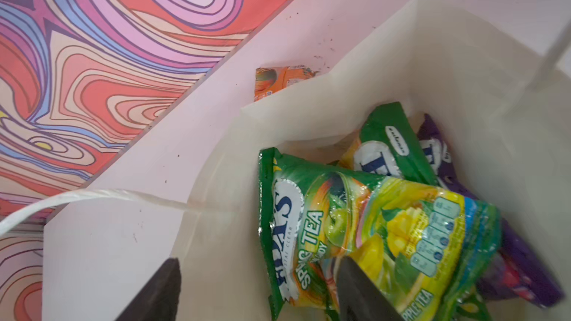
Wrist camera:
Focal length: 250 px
A cursor meant for the green packet at (339,223) was placed on the purple packet at (527,262) by mistake. Which direction, as seen in this photo, corrects it: left or right? Answer: left
Suppose the camera were aimed squarely at the green packet at (339,223). Which way, right or left, should it pan to center the purple packet at (527,262)? Answer: right
